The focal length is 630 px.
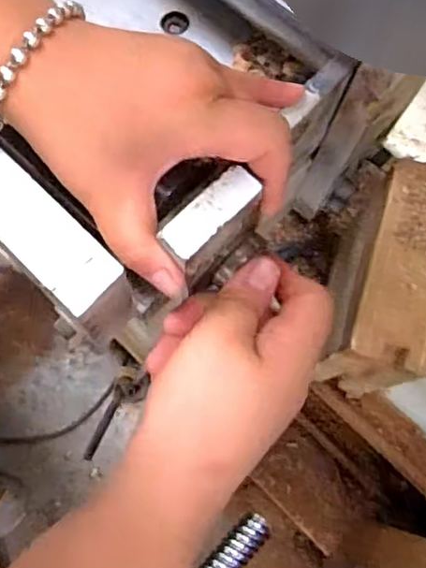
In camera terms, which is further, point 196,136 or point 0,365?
point 0,365

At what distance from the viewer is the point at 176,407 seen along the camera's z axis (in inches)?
10.58

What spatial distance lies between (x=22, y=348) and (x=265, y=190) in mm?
1008

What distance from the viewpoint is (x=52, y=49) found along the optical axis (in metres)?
0.246

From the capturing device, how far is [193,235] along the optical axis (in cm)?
26.3

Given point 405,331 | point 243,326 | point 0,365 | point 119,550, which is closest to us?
point 119,550

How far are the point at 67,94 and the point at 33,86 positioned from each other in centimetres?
1.6

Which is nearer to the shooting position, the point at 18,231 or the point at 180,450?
the point at 180,450

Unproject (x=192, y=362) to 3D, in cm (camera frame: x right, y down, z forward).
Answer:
(-0.9, 3.3, 27.6)

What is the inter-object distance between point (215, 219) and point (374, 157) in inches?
9.97

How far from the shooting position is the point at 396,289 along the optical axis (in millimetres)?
351

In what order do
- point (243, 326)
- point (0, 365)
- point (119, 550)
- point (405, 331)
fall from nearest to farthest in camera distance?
point (119, 550)
point (243, 326)
point (405, 331)
point (0, 365)

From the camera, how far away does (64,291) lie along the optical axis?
0.280 metres

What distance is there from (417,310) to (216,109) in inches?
6.71

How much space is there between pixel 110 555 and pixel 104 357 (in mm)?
960

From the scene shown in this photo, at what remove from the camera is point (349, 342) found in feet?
1.144

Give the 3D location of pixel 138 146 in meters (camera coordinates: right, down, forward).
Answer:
(-0.030, -0.056, 0.250)

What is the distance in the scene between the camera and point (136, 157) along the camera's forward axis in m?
0.252

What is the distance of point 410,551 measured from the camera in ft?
1.658

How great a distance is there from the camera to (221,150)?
0.255m

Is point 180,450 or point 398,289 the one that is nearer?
point 180,450

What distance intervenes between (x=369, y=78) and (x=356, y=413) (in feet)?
0.901

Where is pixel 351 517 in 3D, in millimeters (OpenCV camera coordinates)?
(133, 225, 654)
